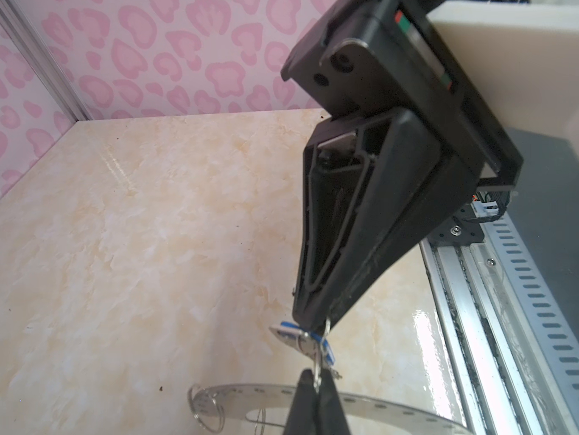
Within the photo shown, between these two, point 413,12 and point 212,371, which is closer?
point 413,12

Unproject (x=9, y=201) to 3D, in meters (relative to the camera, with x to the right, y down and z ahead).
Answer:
(-0.490, -0.026, 0.547)

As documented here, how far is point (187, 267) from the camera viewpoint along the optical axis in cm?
40.0

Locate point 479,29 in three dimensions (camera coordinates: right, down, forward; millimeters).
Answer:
(55, -51, 79)

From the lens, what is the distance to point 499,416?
0.244 meters

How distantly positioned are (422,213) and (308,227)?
0.050 meters

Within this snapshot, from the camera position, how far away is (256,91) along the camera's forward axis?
68.5 cm

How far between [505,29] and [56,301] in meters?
0.503

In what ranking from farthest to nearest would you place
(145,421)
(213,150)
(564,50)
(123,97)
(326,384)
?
(123,97)
(213,150)
(145,421)
(326,384)
(564,50)

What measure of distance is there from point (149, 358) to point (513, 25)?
38.5 cm

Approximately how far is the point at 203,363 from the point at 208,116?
1.657 ft

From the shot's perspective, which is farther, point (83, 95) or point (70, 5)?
point (83, 95)

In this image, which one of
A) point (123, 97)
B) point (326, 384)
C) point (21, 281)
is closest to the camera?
point (326, 384)

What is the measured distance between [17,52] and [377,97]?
32.57 inches

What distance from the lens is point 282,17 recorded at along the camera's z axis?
0.579m

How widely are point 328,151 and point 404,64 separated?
50 mm

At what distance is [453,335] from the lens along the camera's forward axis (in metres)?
0.293

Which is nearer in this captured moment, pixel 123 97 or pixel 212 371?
pixel 212 371

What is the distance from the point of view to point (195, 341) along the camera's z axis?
0.333 metres

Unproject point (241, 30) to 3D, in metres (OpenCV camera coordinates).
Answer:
(-0.097, -0.358, 0.603)

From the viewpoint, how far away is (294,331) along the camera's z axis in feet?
0.378

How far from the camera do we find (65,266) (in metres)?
0.431

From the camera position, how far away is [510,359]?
0.270 m
